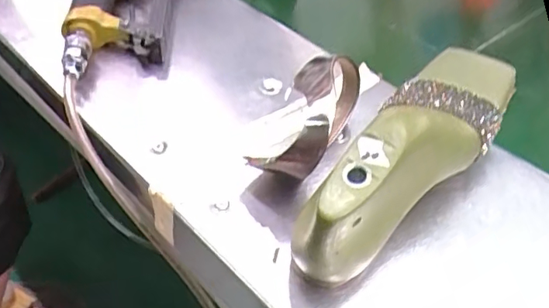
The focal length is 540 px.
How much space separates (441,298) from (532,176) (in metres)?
0.132

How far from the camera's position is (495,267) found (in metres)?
0.383

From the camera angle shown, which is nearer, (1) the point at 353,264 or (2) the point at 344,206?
(2) the point at 344,206

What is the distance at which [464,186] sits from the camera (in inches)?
16.91

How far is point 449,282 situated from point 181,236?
196mm

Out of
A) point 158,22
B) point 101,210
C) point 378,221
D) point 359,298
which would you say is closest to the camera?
point 378,221

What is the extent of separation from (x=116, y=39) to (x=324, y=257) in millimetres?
342

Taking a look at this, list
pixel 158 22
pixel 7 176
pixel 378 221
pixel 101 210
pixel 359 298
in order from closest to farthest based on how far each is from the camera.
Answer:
pixel 378 221
pixel 359 298
pixel 158 22
pixel 7 176
pixel 101 210

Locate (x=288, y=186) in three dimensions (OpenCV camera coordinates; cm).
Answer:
(1.1, 2.5, 41.1)

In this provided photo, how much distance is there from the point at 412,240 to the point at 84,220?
3.558 ft

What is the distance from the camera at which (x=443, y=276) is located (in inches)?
14.88

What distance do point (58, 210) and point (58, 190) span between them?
5.0 cm

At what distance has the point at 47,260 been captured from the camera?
1360 mm

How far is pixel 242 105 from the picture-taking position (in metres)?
0.468

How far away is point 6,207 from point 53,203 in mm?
599

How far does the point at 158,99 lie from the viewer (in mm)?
556

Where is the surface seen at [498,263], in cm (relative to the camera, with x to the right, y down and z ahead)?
(16.1, 7.9, 38.5)

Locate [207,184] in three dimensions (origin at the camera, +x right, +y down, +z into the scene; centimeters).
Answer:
(-8.2, 3.7, 65.4)

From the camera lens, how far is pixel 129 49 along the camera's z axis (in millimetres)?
529

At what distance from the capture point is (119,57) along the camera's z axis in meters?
0.528

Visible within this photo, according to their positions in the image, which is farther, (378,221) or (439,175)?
(439,175)

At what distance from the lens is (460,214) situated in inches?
15.72

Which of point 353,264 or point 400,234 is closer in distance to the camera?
point 353,264
